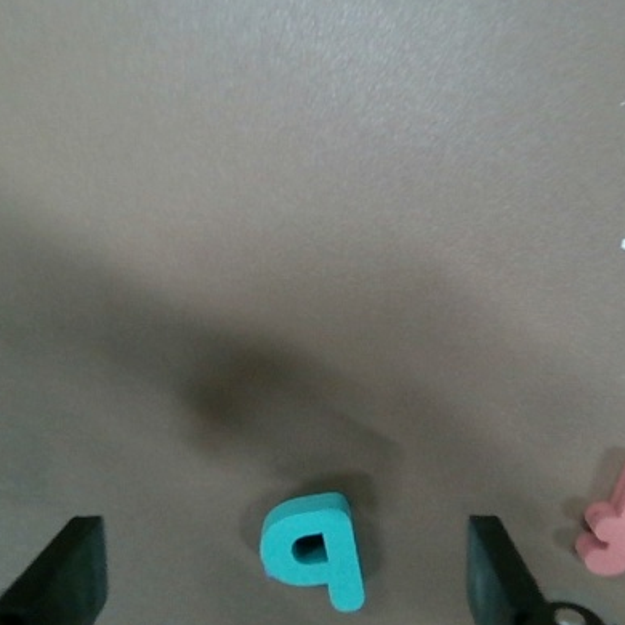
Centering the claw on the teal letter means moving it 0.6 centimeters to the right and 0.3 centimeters down.
